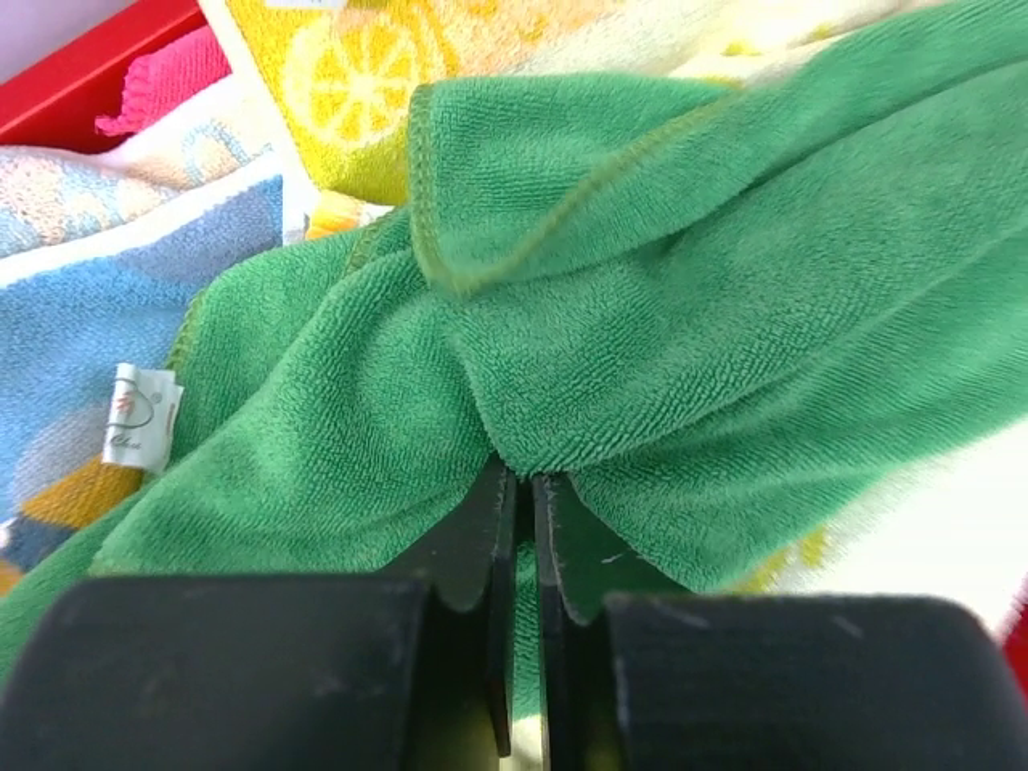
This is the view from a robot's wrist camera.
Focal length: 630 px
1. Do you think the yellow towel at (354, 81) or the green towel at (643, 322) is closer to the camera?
The green towel.
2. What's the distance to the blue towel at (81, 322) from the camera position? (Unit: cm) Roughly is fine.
17 cm.
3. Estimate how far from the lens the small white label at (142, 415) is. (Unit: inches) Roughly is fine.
6 in.
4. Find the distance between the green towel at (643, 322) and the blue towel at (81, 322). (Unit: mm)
148 mm.
